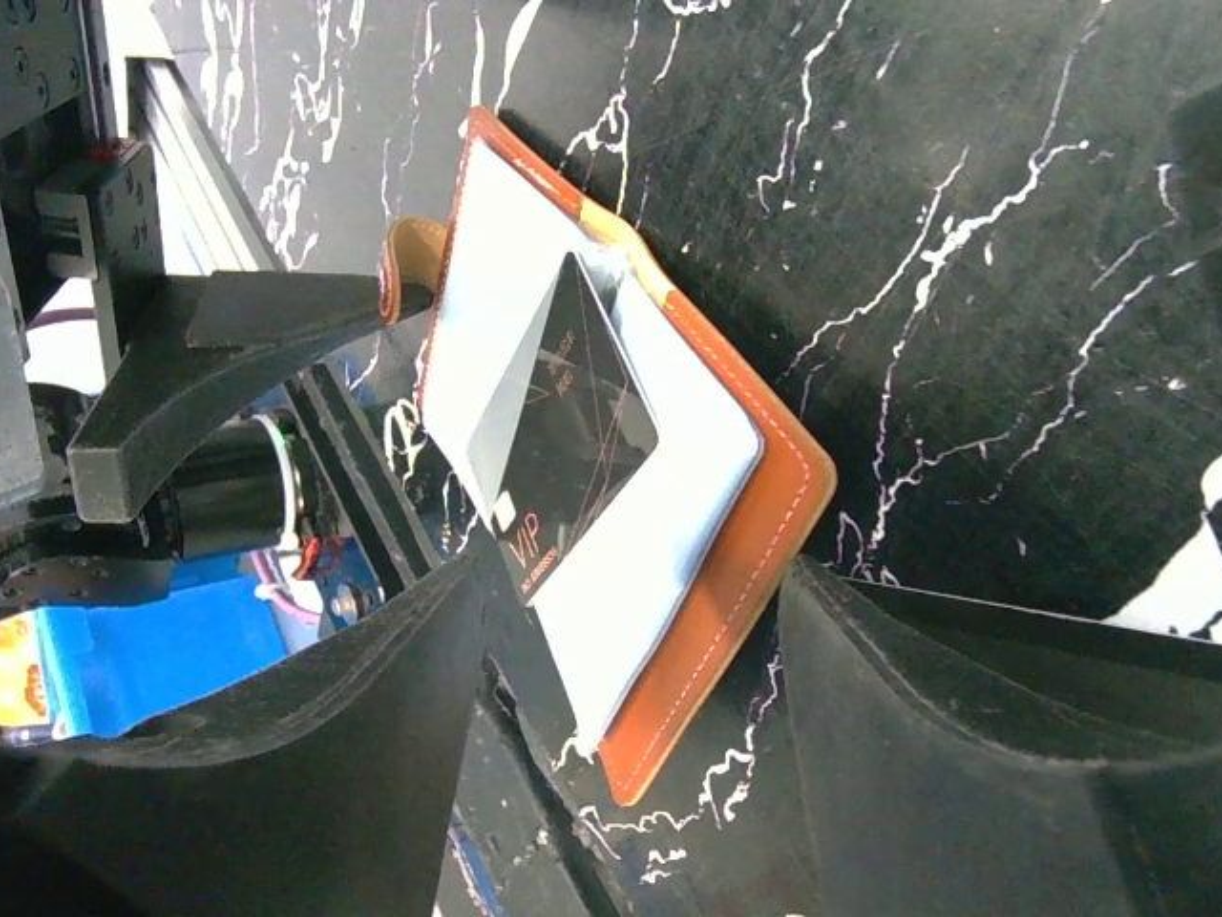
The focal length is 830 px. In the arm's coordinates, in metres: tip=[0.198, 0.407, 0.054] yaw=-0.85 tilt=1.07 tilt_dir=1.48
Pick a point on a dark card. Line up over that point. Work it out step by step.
Dark card: at (585, 438)
Spot straight below the gripper: (731, 545)
Offset right in the picture: about -0.047 m
Offset up in the picture: about 0.016 m
Picture right, in the arm's axes = (cos(yaw), sin(yaw)) = (cos(-0.85), sin(-0.85)) = (0.660, -0.751)
Picture up, in the arm's axes = (-sin(yaw), cos(yaw)) = (0.751, 0.660)
Move = offset right * picture right + offset up * picture up = -0.047 * (0.660, -0.751) + 0.016 * (0.751, 0.660) = (-0.019, 0.046) m
Target = tip + move = (0.198, 0.407) + (-0.019, 0.046) = (0.179, 0.453) m
Distance to move = sqrt((-0.019)^2 + 0.046^2) = 0.050 m
Already lined up (within 0.02 m)? 0.050 >= 0.02, so no
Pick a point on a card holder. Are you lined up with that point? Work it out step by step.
Card holder: at (787, 491)
Spot straight below the gripper: (731, 545)
Offset right in the picture: about 0.014 m
Offset up in the picture: about 0.013 m
Picture right, in the arm's axes = (cos(yaw), sin(yaw)) = (cos(-0.85), sin(-0.85)) = (0.660, -0.751)
Picture up, in the arm's axes = (-sin(yaw), cos(yaw)) = (0.751, 0.660)
Move = offset right * picture right + offset up * picture up = 0.014 * (0.660, -0.751) + 0.013 * (0.751, 0.660) = (0.019, -0.002) m
Target = tip + move = (0.198, 0.407) + (0.019, -0.002) = (0.217, 0.405) m
Distance to move = sqrt(0.019^2 + (-0.002)^2) = 0.019 m
Lined up (within 0.02 m)? 0.019 < 0.02, so yes
